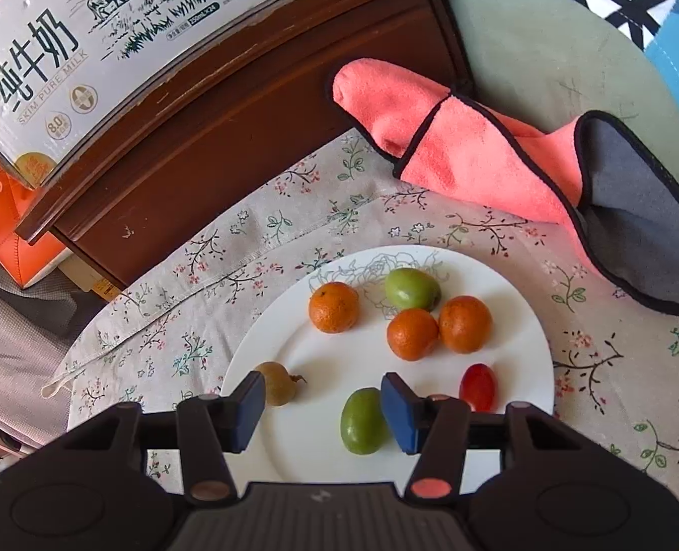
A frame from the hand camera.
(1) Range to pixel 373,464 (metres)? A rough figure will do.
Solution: It's 0.18 metres away.
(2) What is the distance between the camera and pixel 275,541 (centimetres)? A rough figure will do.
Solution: I'd estimate 4 centimetres.
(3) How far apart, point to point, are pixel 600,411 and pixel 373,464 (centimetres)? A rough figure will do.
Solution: I'd say 13 centimetres.
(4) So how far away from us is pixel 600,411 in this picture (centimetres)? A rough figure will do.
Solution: 15 centimetres, roughly.
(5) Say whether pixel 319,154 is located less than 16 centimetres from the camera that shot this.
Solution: No
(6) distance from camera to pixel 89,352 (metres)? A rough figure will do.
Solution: Around 0.37 metres.
